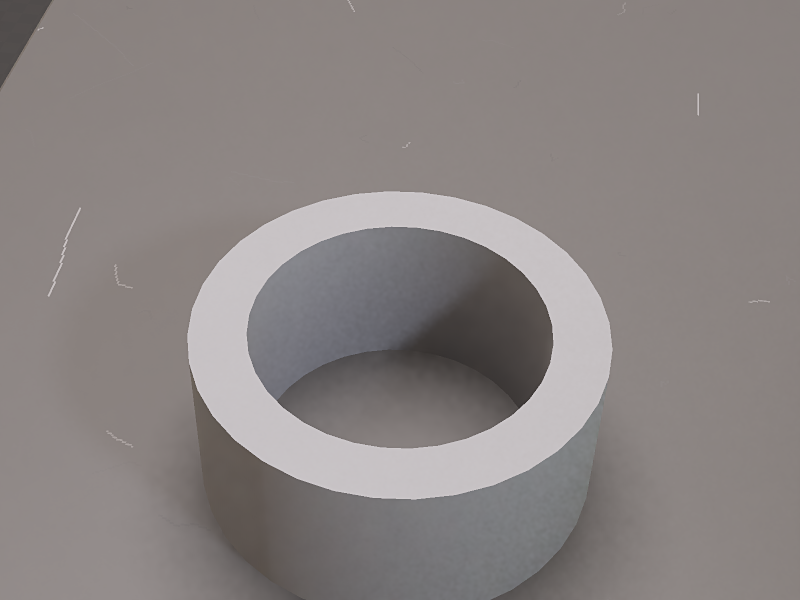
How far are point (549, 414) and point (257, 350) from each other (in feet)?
0.270

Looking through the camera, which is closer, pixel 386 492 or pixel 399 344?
pixel 386 492

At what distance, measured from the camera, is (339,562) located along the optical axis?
1.102 ft

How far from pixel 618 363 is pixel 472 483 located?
106 mm

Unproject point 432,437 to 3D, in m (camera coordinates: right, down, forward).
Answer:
(0.009, 0.038, 0.391)

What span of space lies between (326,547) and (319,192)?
0.159 m

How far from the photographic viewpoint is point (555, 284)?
1.199 feet

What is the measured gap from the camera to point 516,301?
14.83 inches

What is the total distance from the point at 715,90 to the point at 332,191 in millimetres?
147

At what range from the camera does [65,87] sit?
0.499m

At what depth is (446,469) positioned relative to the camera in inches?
12.67

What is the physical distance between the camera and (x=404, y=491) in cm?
31.7

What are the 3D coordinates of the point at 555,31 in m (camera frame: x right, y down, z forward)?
(0.058, -0.100, 0.531)

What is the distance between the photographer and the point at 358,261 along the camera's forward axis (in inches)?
15.21

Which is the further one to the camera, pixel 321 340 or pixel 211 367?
pixel 321 340

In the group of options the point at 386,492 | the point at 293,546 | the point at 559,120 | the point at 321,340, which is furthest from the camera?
the point at 559,120

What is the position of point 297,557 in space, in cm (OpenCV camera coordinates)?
(-2.5, 6.2, 34.1)

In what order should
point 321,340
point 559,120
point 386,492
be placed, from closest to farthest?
point 386,492 → point 321,340 → point 559,120

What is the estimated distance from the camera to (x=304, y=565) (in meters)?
0.342

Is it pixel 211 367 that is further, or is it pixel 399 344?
pixel 399 344

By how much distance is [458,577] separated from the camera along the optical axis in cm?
34.1

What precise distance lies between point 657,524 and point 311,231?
4.69 inches

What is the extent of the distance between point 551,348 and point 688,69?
0.198 metres
